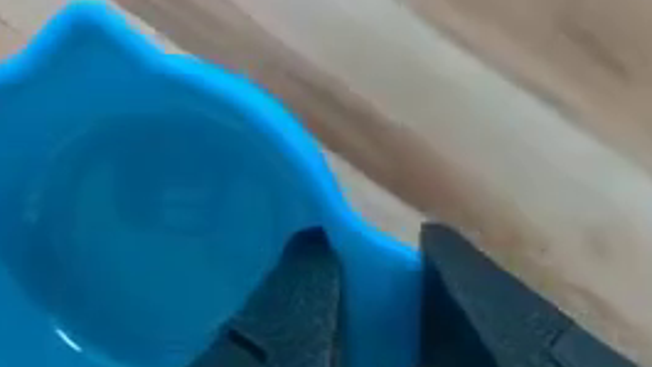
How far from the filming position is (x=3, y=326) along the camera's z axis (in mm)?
121

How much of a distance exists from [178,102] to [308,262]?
0.095 feet

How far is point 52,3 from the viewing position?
224 mm

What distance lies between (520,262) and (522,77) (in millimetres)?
50

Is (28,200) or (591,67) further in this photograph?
(591,67)

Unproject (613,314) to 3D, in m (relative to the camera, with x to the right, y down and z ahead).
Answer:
(0.078, 0.035, 0.221)

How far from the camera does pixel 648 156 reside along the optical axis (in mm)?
215

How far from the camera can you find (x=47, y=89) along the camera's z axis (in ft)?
0.338

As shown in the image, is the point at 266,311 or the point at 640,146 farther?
the point at 640,146

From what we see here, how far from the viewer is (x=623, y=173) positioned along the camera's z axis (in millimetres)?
216

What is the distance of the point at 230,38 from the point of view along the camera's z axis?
221mm

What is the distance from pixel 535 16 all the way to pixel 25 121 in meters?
0.148

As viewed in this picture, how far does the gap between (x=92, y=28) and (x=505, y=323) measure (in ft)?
0.192

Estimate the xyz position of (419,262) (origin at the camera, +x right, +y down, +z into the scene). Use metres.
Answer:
(0.011, 0.009, 0.097)

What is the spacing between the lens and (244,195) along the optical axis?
12.0 centimetres

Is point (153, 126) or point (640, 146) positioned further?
point (640, 146)

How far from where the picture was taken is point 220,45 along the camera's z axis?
0.725ft

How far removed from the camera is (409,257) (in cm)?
10.1

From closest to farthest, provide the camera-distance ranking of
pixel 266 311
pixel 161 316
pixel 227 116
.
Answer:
1. pixel 266 311
2. pixel 227 116
3. pixel 161 316

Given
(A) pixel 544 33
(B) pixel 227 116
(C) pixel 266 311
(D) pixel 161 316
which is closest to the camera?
(C) pixel 266 311

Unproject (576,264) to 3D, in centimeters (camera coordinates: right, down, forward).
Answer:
(6.8, 2.2, 22.0)

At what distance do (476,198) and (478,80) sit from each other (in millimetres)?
32
